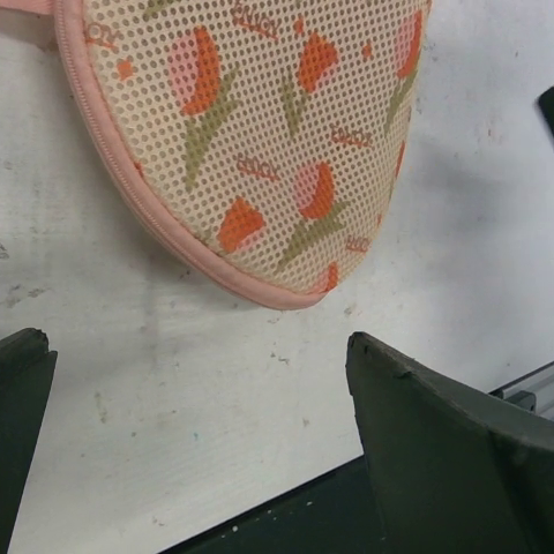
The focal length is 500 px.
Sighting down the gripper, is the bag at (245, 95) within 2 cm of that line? Nope
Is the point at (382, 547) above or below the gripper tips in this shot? Below
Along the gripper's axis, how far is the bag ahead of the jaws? 8.9 cm
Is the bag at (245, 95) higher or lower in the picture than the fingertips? Higher
